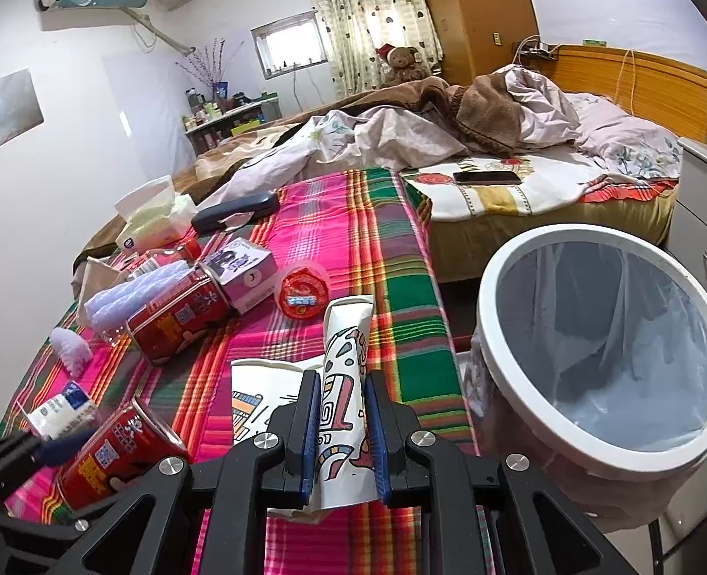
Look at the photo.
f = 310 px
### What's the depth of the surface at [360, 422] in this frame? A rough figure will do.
The surface at [360, 422] lies at roughly 0.09 m from the camera.

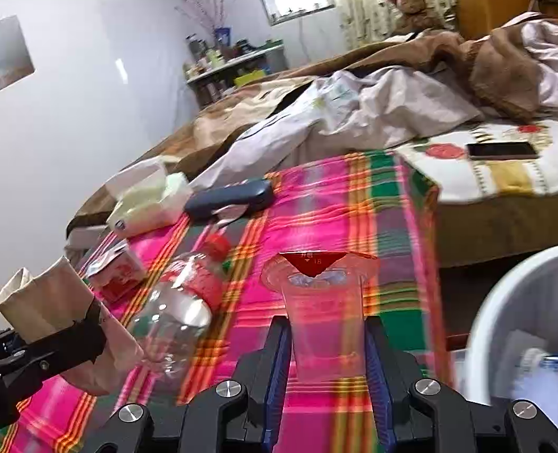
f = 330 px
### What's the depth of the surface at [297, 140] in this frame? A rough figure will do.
The surface at [297, 140] lies at roughly 0.69 m from the camera.

